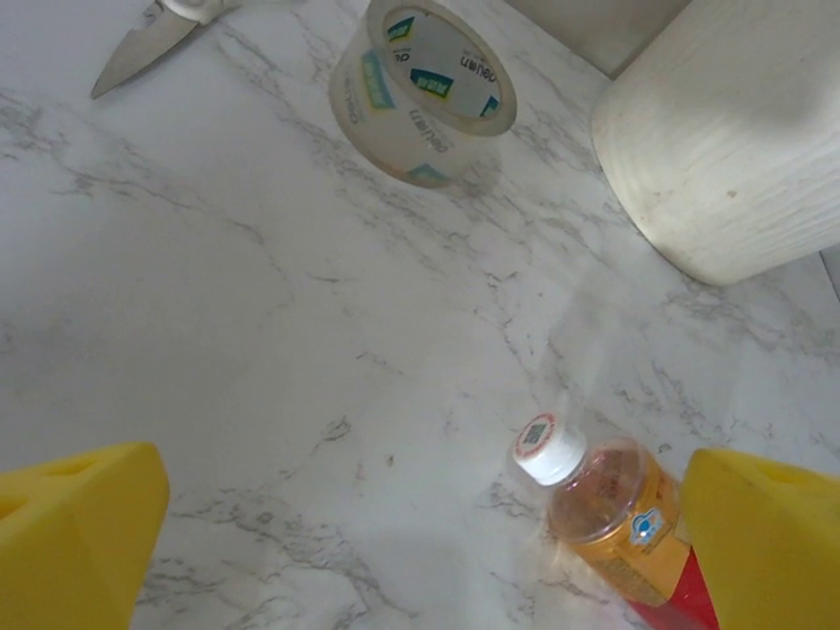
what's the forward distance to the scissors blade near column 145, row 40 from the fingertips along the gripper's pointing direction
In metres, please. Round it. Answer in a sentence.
Projected onto the approach axis, the distance from the fingertips to the scissors blade near column 145, row 40 comes to 0.20 metres.
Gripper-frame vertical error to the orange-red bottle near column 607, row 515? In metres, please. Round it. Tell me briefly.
You'd move 0.11 metres down.
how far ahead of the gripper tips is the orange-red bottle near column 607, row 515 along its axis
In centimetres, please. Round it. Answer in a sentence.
Depth-wise, along the approach, the orange-red bottle near column 607, row 515 lies in front of the fingers by 8 centimetres.
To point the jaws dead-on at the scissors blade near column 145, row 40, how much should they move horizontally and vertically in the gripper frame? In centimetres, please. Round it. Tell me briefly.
Go 13 centimetres to the left and 7 centimetres up.
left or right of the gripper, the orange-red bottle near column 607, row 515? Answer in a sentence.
The orange-red bottle near column 607, row 515 lies to the gripper's right.
